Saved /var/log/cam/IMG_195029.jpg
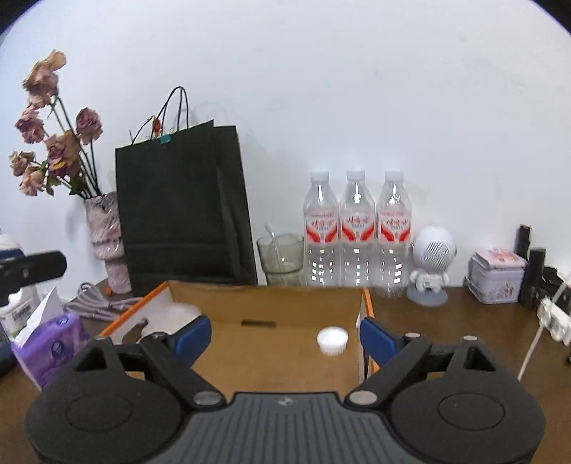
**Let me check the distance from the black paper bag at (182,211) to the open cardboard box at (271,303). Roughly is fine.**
22 cm

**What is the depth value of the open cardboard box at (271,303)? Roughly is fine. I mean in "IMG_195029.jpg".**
39 cm

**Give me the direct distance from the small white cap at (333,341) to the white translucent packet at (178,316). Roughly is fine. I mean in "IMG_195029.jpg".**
23 cm

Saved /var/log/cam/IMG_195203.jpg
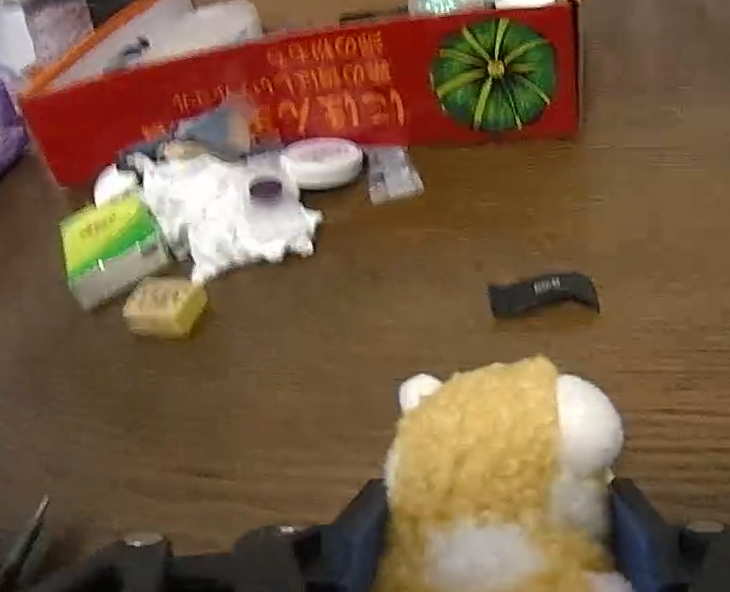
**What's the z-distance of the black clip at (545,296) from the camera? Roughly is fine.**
24 cm

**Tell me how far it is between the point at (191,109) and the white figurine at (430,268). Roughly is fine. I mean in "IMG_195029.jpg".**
55 cm

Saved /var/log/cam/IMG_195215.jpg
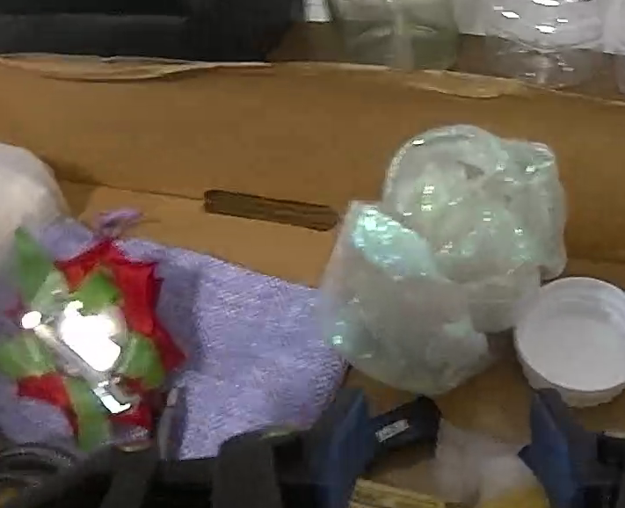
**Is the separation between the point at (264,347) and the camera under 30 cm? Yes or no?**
Yes

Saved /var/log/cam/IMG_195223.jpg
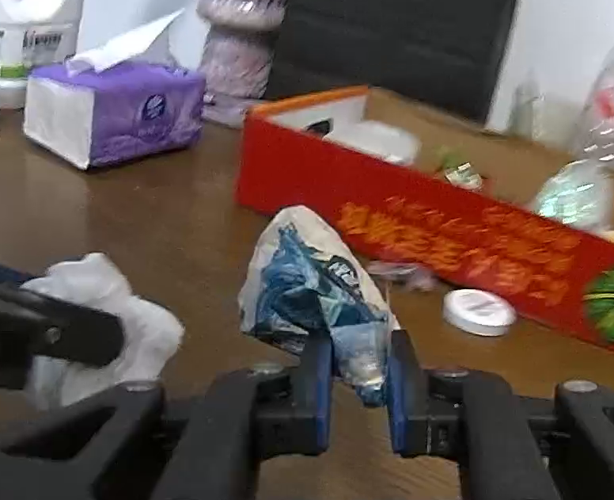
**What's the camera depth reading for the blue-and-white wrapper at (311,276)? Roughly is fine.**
15 cm

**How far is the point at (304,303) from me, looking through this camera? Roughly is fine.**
15 cm

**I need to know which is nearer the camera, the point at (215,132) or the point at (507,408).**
The point at (507,408)

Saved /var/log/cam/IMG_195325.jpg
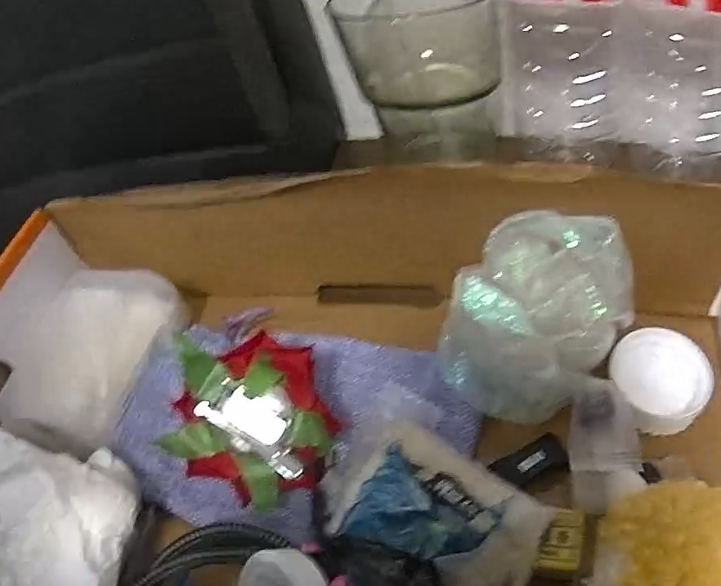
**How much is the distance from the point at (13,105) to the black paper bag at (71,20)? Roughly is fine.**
7 cm

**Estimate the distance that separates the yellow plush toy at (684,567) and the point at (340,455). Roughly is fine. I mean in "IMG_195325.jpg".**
12 cm

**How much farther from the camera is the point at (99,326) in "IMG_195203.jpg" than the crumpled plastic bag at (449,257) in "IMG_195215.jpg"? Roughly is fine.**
13 cm

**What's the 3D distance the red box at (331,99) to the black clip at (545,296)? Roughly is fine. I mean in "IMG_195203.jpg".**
16 cm

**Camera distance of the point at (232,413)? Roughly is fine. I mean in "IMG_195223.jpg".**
8 cm

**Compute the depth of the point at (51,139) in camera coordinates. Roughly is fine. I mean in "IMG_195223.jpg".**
45 cm

